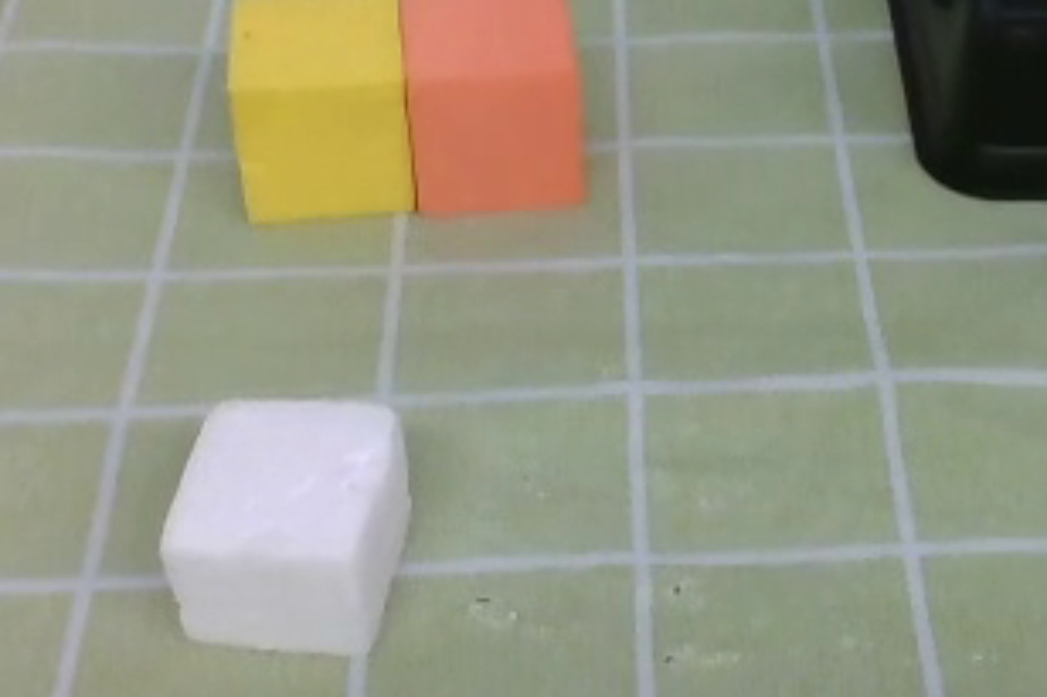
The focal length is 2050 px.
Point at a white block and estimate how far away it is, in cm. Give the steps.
Location: (287, 525)
Edge pixels: (277, 647), (293, 402)
Size in pixels = √((293 − 277)² + (647 − 402)²) = 246 px
True size ≈ 4.3 cm
Distance from the camera = focal length × true size / size in pixels = 2050 × 4.3 / 246 = 35.8 cm
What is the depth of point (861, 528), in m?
0.391
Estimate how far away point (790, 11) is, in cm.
53.0
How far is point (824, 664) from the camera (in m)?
0.366
